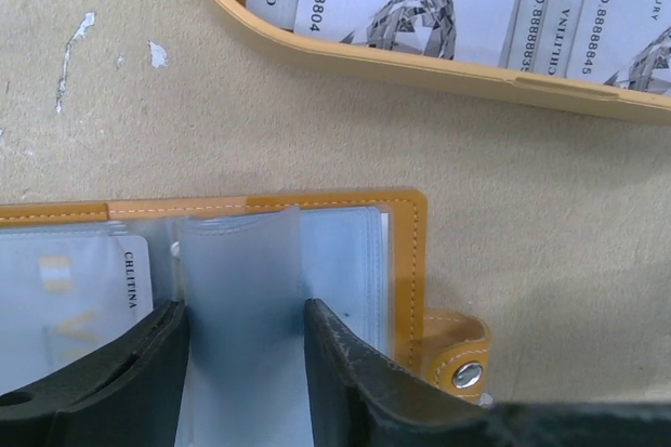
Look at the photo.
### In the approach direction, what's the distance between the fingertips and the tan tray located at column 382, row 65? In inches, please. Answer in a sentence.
Measured along the approach axis, the fingertips are short of the tan tray located at column 382, row 65 by 0.5 in.

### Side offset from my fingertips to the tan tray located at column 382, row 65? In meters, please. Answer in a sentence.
The side-to-side move that centers the gripper on the tan tray located at column 382, row 65 is 0.032 m to the right.

